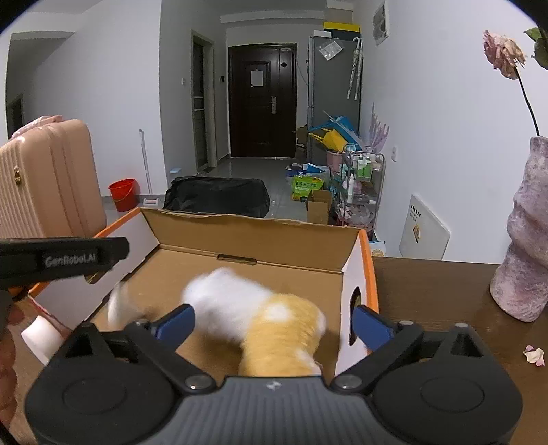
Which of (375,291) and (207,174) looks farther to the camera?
(207,174)

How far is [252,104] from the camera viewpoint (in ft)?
13.005

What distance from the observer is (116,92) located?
196.5cm

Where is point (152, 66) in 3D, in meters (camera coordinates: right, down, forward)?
(-1.219, -1.789, 1.841)

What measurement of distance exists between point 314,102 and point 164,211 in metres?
2.533

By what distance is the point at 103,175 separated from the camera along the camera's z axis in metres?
2.491

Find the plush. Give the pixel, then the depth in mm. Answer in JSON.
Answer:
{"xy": [260, 315], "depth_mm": 202}

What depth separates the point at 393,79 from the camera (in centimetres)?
127.6

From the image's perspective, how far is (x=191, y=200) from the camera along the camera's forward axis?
110.0 centimetres

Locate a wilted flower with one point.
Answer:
[503, 56]

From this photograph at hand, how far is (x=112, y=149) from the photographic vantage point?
2.317 m

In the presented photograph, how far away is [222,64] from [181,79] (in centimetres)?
160.2

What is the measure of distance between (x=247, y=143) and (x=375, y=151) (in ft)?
10.153

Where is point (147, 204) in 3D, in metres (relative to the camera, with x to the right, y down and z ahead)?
(-1.411, -0.466, 2.549)

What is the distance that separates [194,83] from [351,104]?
2.120m

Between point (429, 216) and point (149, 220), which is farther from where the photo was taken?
point (429, 216)

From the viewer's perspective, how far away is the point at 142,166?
242.0 cm

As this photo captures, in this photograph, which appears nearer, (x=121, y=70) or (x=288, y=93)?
(x=121, y=70)

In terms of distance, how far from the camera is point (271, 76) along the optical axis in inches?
144.56
